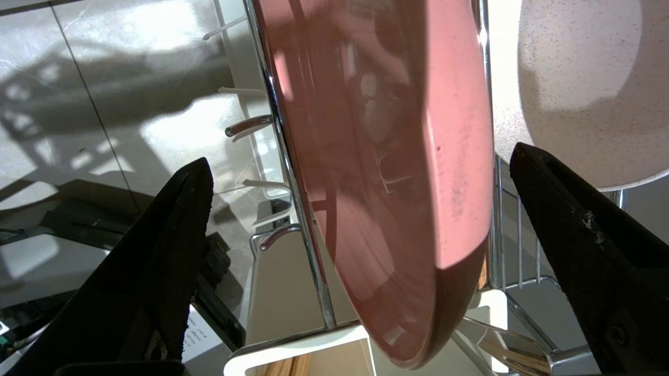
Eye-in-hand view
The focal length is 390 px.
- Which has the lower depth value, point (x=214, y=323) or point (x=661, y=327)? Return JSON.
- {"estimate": "point (x=661, y=327)"}
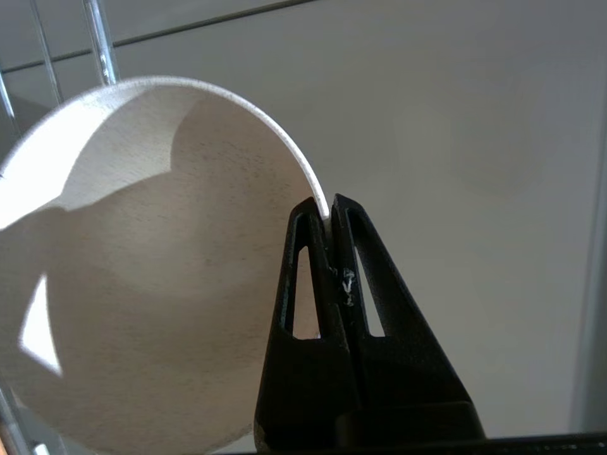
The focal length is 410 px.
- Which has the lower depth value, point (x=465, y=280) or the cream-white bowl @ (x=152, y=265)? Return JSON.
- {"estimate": "cream-white bowl @ (x=152, y=265)"}
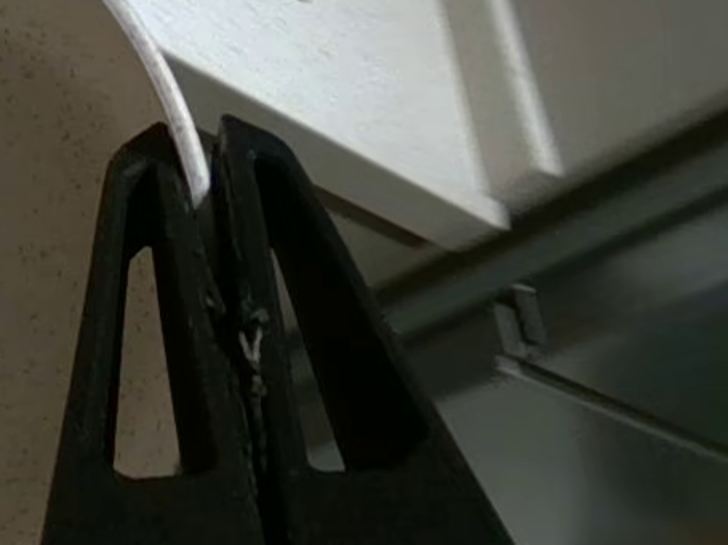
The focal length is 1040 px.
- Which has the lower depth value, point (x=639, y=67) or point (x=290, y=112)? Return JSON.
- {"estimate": "point (x=290, y=112)"}
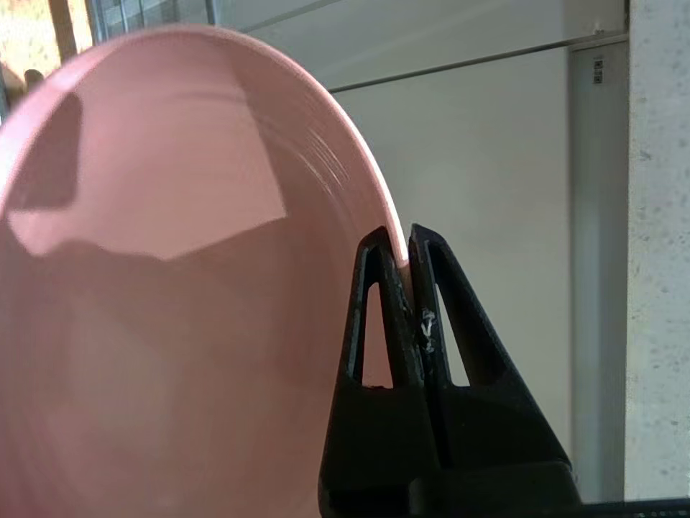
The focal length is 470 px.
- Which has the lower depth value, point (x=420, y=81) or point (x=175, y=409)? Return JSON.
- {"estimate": "point (x=175, y=409)"}
